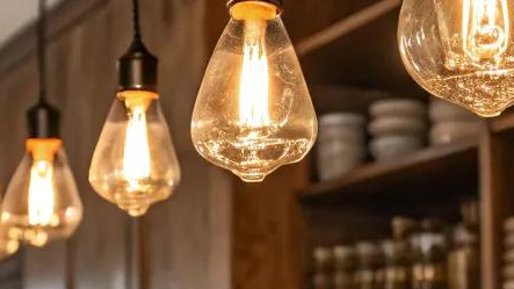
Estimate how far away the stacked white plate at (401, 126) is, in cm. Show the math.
Opposite edges: (397, 97), (397, 162)
Actual size ≈ 12.6 cm
Size in the image = 162 − 97 = 65 px
Focal length ≈ 1280 px
Distance from the camera = focal length × actual size / size in the image = 1280 × 12.6 / 65 = 248.1 cm
